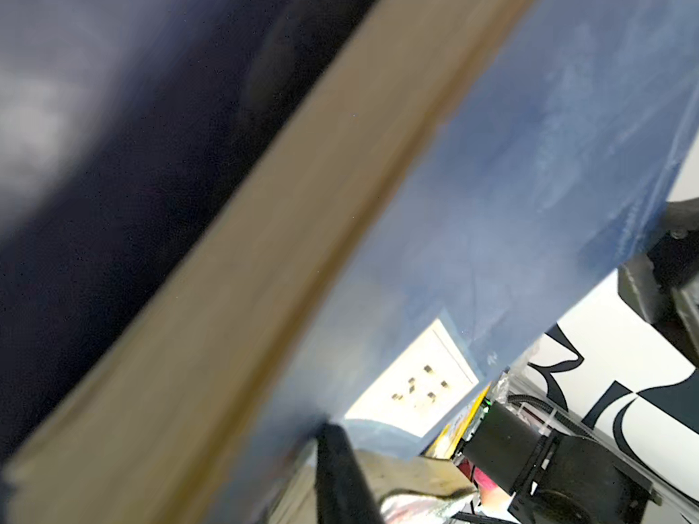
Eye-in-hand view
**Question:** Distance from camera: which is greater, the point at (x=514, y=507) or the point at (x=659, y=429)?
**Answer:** the point at (x=659, y=429)

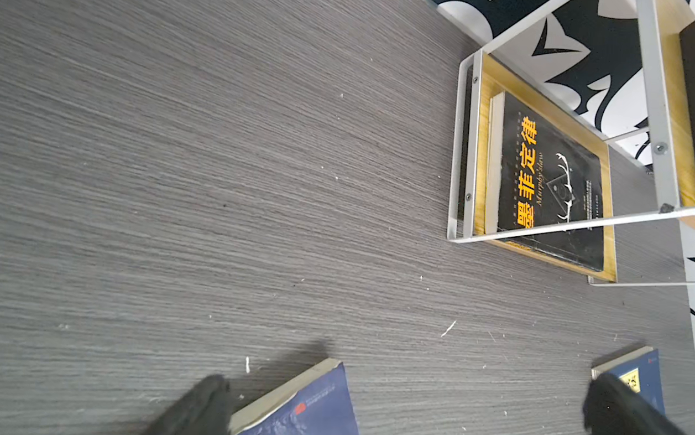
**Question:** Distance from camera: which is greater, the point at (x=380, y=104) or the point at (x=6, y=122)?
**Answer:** the point at (x=380, y=104)

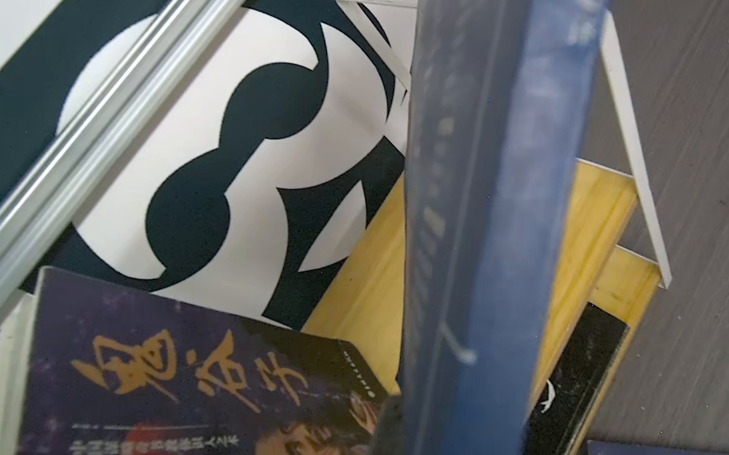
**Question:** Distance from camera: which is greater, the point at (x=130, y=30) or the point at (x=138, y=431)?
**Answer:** the point at (x=130, y=30)

